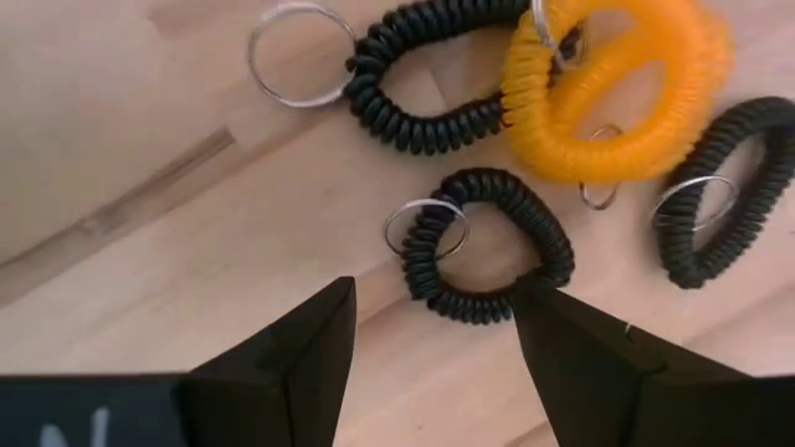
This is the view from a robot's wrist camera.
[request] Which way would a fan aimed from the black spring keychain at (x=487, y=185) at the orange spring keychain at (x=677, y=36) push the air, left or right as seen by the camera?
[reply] right
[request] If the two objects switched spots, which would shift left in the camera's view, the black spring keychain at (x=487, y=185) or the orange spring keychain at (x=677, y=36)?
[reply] the orange spring keychain
